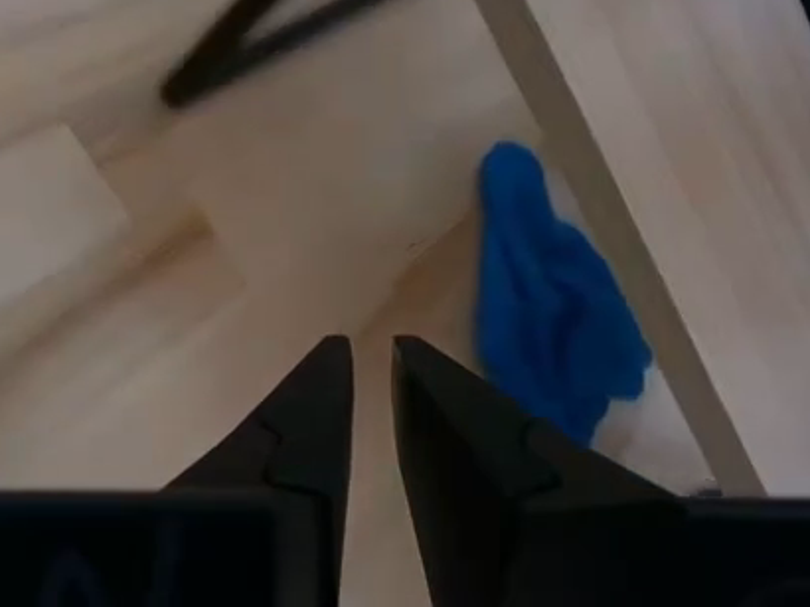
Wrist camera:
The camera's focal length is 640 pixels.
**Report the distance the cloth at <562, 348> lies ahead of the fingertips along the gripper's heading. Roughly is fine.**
20cm

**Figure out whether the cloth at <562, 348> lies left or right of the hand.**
right

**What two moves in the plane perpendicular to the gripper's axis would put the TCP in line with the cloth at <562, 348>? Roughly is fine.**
right 12cm, down 10cm

